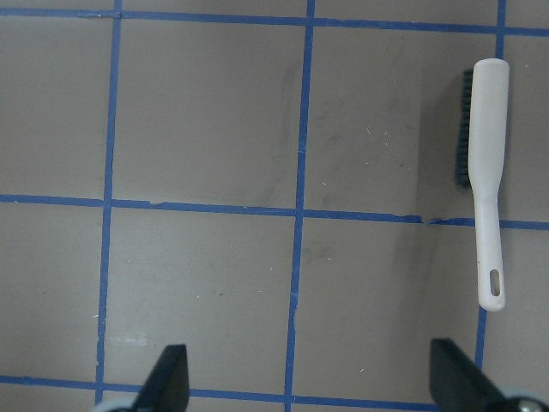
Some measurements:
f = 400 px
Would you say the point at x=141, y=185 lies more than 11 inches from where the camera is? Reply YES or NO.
YES
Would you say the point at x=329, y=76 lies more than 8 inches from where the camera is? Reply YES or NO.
YES
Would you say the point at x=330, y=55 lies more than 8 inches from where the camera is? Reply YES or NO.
YES
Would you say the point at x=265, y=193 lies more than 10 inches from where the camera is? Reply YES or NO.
YES
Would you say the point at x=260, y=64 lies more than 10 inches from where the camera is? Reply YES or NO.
YES
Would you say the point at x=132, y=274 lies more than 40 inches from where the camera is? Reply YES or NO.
NO
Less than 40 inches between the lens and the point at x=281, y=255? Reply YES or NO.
YES
